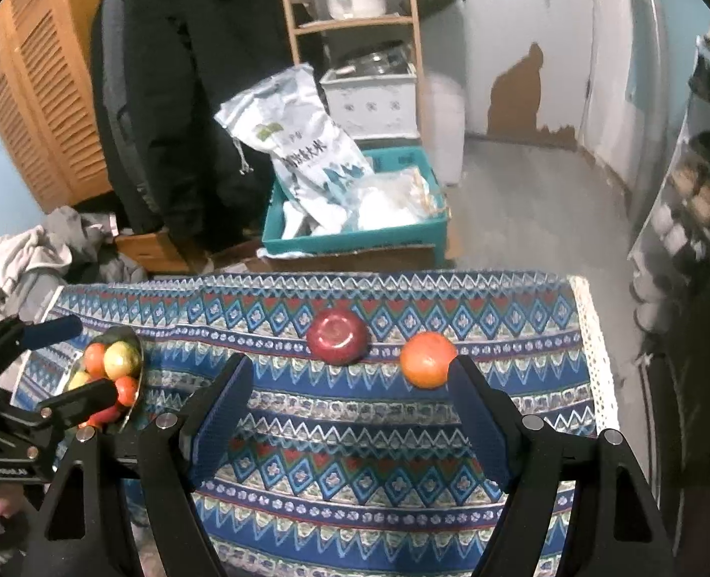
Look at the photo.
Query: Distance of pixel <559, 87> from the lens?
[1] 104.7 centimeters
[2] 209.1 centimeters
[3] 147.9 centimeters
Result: [1] 104.7 centimeters
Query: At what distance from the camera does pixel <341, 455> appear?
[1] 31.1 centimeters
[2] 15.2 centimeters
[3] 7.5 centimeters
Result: [1] 31.1 centimeters
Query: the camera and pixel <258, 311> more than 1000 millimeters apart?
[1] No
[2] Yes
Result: [1] No
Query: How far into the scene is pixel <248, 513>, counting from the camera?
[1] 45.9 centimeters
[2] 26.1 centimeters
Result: [2] 26.1 centimeters
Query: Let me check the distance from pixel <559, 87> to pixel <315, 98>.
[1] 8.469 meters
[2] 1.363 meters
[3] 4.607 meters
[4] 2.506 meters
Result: [2] 1.363 meters
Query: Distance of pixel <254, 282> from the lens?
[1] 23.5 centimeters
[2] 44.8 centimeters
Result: [2] 44.8 centimeters
